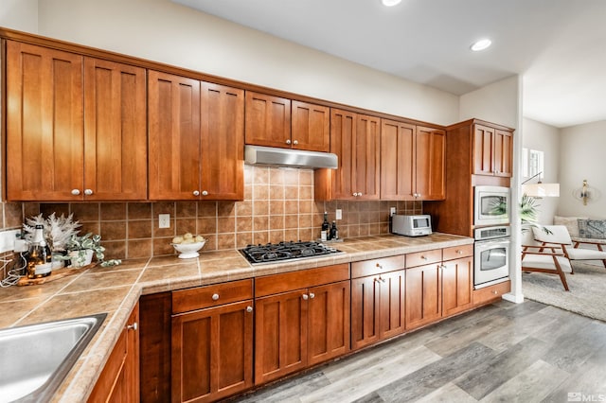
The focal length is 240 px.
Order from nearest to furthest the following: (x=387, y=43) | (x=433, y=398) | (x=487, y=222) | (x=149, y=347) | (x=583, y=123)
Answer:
(x=149, y=347) < (x=433, y=398) < (x=387, y=43) < (x=487, y=222) < (x=583, y=123)

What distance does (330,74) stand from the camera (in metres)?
2.77

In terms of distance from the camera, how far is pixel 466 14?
211cm

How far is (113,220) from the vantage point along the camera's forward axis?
6.13ft

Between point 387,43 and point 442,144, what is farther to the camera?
point 442,144

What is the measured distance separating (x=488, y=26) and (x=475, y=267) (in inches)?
99.5

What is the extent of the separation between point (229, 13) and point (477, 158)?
3.06m

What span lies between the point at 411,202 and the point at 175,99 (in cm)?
301

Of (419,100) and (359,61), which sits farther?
(419,100)

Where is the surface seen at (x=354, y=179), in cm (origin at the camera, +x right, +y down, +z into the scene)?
(54, -23, 254)

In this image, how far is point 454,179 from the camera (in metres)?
3.08

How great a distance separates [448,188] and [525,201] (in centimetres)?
288

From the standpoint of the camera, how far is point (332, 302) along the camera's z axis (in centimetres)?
200

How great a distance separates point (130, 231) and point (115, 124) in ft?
2.67

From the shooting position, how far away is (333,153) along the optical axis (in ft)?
7.86

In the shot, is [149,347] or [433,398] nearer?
[149,347]

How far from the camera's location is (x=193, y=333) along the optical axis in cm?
154

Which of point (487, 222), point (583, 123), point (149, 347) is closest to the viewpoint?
point (149, 347)

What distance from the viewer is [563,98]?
413 centimetres

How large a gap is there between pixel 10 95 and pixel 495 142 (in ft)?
14.5

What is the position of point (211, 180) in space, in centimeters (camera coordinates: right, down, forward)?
(-71, -16, 190)

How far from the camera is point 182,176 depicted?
1797 millimetres

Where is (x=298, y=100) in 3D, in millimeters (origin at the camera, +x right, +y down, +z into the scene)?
(-39, -917, 2227)
